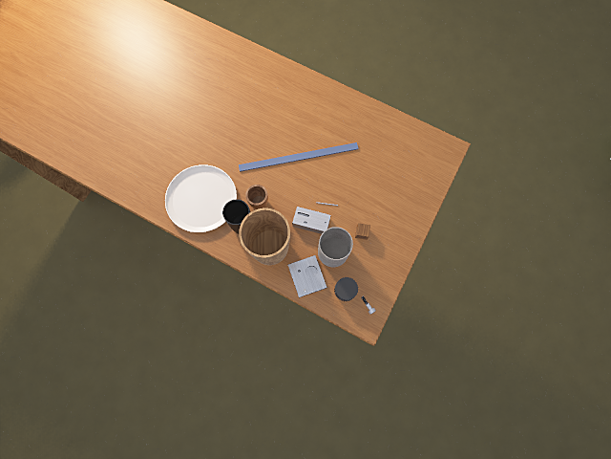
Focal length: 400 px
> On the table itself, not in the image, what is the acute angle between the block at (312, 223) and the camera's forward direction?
76 degrees
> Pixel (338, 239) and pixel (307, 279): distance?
11 cm
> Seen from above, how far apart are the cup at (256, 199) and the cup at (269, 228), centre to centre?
10 cm
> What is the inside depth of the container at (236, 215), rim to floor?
9 cm
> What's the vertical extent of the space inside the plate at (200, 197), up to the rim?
1 cm
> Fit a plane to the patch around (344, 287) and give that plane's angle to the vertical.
90 degrees
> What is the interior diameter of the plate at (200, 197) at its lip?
15 cm
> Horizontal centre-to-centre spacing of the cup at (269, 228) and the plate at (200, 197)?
19 cm
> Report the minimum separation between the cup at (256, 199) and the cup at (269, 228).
4 cm
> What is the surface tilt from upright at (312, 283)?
90 degrees
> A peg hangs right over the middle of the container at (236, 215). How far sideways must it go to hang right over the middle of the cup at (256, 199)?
6 cm
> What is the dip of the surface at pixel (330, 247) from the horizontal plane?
0 degrees
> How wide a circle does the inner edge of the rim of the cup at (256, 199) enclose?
4 cm
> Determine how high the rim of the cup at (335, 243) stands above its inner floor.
8 cm
